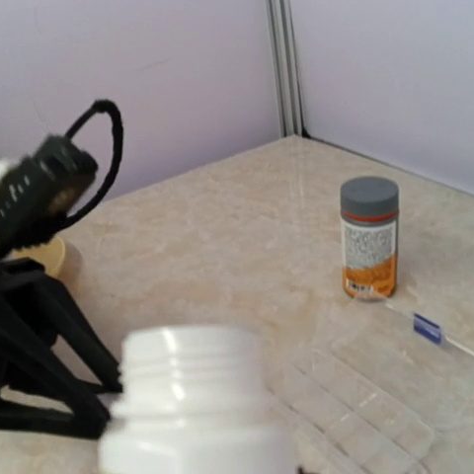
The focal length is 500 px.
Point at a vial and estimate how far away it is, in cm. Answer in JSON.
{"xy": [369, 197], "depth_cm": 41.0}
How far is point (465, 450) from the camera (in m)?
0.30
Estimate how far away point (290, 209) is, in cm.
64.7
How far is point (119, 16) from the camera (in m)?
0.73
